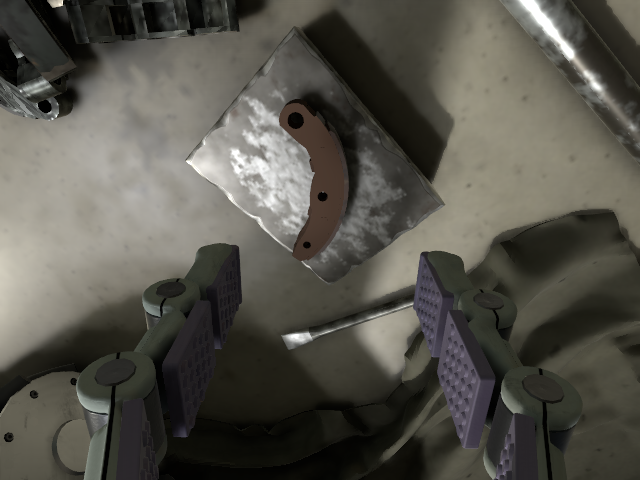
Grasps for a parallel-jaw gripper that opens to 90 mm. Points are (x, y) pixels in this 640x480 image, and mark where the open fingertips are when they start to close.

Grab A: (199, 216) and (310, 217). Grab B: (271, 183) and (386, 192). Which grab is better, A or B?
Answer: B

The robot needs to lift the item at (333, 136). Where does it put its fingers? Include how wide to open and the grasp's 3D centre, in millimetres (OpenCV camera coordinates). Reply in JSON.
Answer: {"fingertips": [[289, 181], [369, 176]], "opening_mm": 44, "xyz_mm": [5, -33, 239]}

